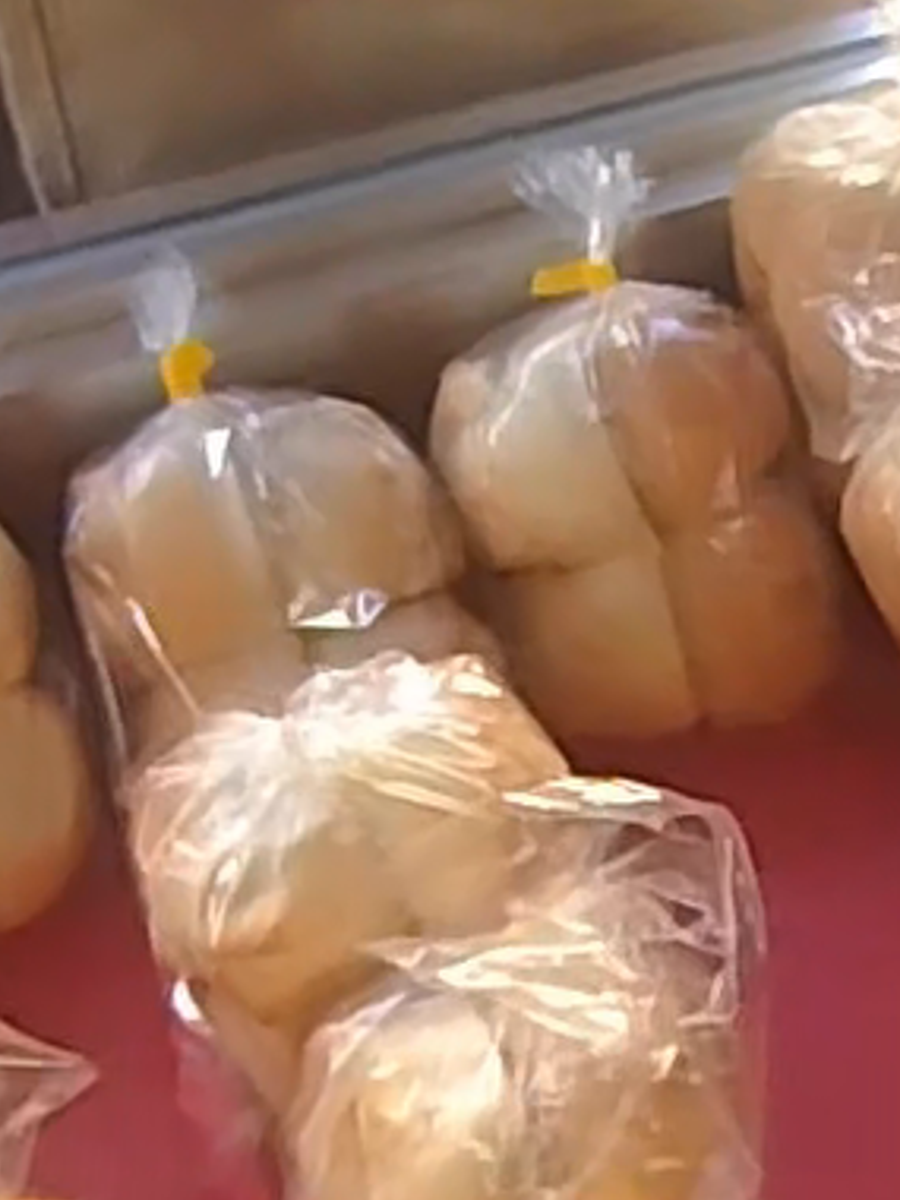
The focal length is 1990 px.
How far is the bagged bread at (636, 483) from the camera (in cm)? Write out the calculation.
Opposite edges: (545, 156), (754, 730)
True size ≈ 18.4 cm
Size in pixels = sqrt((754 - 545)^2 + (730 - 156)^2) = 611 px
Depth = focal length * true size / size in pixels = 1990 * 18.4 / 611 = 59.9 cm
